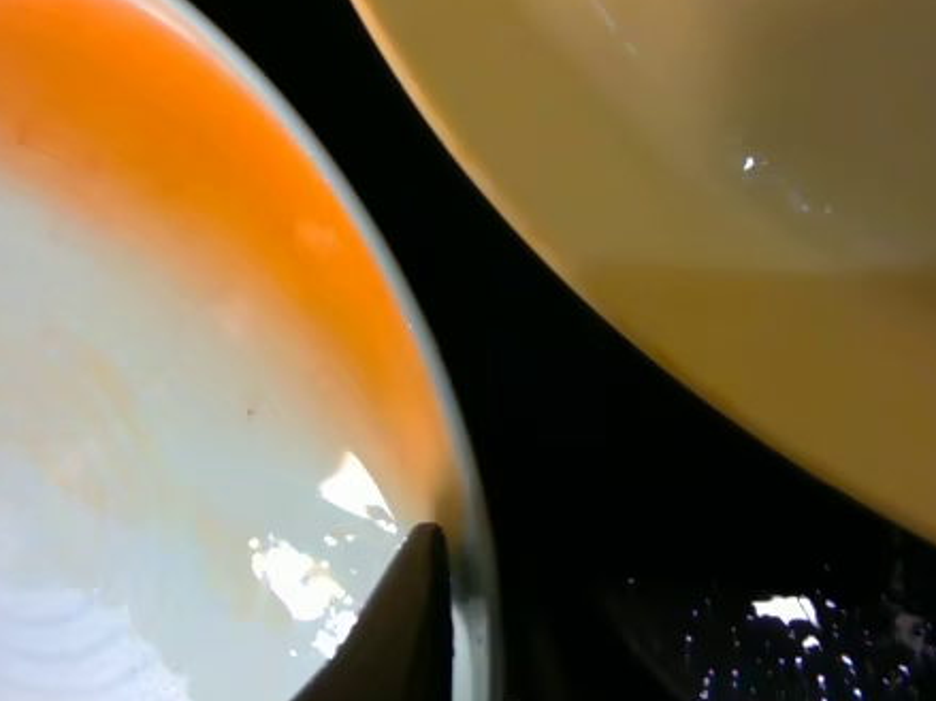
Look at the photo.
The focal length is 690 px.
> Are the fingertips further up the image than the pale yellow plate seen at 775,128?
no
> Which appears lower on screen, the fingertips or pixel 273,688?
pixel 273,688
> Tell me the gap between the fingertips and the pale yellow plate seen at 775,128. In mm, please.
68 millimetres
